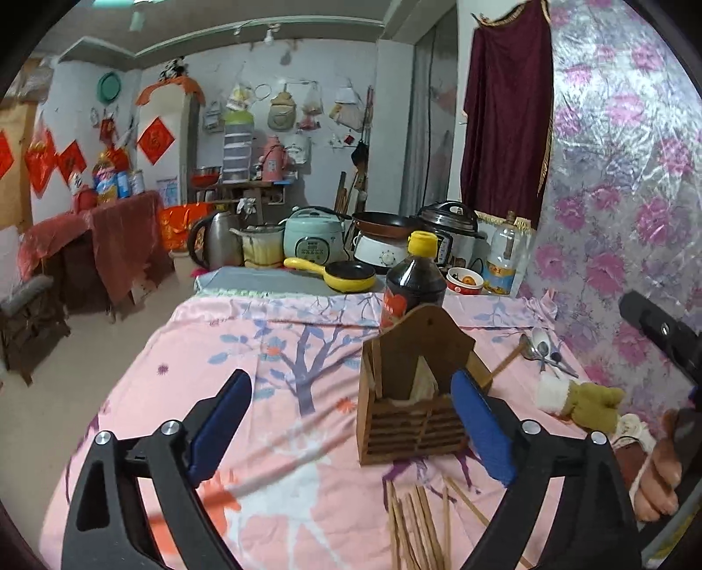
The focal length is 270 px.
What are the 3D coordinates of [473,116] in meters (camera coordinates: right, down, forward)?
(0.521, -0.785, 0.879)

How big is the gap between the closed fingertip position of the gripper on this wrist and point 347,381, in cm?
31.9

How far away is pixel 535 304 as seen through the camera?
2.282 feet

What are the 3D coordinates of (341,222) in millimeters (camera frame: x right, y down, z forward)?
(-38, -269, 931)

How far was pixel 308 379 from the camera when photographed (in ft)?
1.409

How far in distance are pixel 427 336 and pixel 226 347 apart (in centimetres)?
38.0

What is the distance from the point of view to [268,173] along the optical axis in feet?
6.067

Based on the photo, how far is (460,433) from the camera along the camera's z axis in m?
0.299

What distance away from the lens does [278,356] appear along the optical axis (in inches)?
18.72

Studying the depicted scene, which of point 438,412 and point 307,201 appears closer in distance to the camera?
point 438,412

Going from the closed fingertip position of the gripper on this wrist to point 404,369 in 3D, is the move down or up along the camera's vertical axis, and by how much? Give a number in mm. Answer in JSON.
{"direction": "down", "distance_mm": 50}

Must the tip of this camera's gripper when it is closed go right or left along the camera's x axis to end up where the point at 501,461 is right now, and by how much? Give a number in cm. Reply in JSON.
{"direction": "right", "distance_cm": 4.8}

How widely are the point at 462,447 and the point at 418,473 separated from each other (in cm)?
7.8

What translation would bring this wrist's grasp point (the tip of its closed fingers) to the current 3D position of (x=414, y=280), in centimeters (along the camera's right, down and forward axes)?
(7.0, -5.5, 16.8)

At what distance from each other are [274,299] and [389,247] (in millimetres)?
453

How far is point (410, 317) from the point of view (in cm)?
29.0

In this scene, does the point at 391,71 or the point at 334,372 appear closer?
the point at 334,372

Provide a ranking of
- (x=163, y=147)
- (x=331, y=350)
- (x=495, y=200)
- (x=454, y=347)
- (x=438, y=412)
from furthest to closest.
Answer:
(x=163, y=147) → (x=495, y=200) → (x=331, y=350) → (x=454, y=347) → (x=438, y=412)

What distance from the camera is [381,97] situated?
1793 millimetres

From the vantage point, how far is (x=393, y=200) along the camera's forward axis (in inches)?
87.38

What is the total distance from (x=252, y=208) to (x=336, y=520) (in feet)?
6.621

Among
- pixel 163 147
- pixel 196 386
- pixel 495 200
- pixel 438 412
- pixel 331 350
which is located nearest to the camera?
pixel 438 412

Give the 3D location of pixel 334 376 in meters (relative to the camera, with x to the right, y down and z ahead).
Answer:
(-0.031, 0.131, 0.442)

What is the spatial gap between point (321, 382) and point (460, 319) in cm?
39.4

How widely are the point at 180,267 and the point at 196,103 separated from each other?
152.7 cm

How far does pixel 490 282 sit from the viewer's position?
0.793 metres

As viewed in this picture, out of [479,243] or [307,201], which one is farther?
[307,201]
